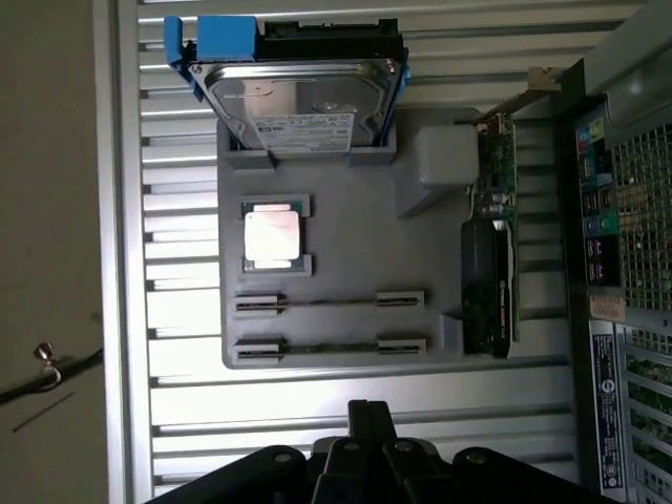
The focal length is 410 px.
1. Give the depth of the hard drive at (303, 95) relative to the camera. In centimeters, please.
21.3 cm
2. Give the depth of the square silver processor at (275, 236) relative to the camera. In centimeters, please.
32.0 cm
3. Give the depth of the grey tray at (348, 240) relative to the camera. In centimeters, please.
33.3 cm
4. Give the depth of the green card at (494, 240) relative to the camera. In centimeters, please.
26.0 cm
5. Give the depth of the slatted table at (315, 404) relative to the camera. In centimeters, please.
33.9 cm
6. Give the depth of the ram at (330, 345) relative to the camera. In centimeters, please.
33.1 cm
